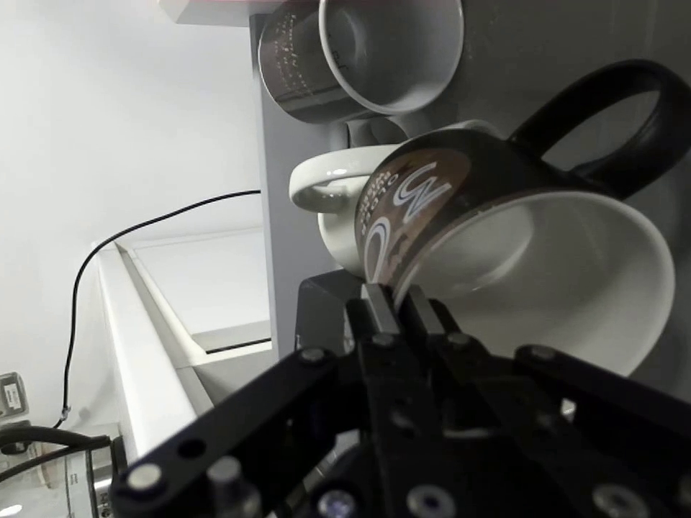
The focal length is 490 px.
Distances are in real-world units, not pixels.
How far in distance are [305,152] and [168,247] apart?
528mm

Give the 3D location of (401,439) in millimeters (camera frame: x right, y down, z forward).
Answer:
(9, 31, 85)

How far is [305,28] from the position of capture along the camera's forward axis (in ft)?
0.847

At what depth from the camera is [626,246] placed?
0.176m

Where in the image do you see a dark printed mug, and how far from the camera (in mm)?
(477, 173), 163 mm

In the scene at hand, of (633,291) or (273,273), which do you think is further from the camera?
(273,273)

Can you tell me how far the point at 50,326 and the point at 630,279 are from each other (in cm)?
98.2

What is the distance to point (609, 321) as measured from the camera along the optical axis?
190 millimetres

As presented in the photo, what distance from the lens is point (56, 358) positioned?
907mm

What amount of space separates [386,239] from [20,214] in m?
0.904

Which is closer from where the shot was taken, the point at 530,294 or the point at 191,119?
the point at 530,294

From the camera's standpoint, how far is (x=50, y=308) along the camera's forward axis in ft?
2.919

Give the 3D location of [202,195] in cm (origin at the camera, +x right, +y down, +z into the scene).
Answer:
(-29.3, -13.1, 98.4)

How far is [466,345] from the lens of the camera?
12.7 cm

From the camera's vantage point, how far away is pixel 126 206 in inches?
36.33

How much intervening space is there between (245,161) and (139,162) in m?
0.211

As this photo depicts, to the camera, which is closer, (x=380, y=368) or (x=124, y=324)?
(x=380, y=368)

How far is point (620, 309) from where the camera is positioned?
18.6cm
